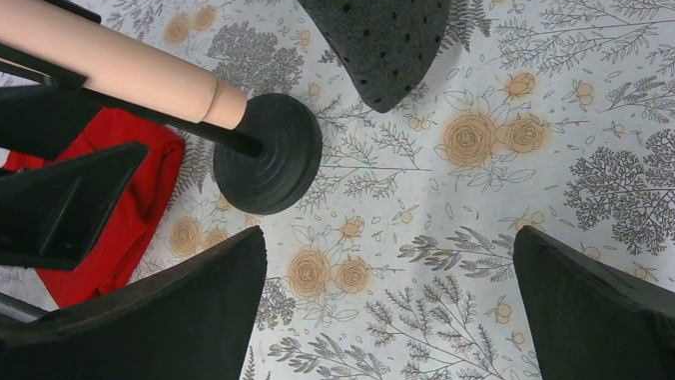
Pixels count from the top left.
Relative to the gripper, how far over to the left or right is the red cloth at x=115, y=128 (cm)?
left 30.0cm
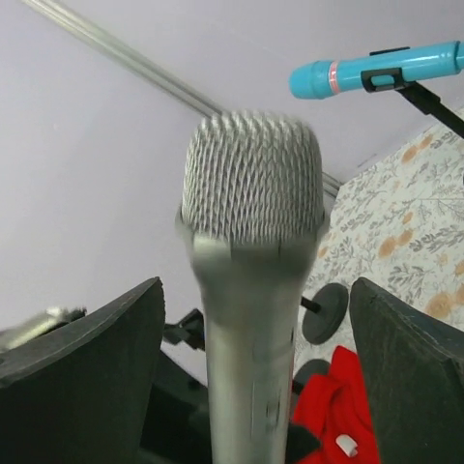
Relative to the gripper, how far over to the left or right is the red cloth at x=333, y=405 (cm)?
right 9.5cm
